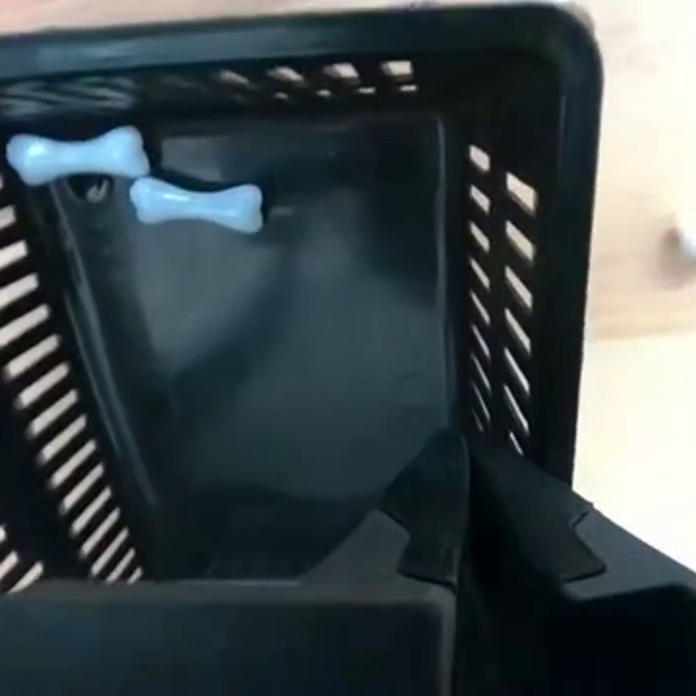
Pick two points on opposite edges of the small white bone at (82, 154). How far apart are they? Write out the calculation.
Physical size ≈ 2.3 cm
Edge pixels: (9, 161), (142, 150)
Apparent size = √((142 − 9)² + (161 − 150)²) = 133 px
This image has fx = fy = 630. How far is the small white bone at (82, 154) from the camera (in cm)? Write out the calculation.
Depth = focal length × physical size / apparent size = 630 × 2.3 / 133 = 10.9 cm
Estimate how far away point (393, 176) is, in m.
0.12
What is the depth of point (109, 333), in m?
0.13
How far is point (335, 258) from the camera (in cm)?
12.6
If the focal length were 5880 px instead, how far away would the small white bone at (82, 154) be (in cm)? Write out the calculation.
Depth = focal length × physical size / apparent size = 5880 × 2.3 / 133 = 101.7 cm
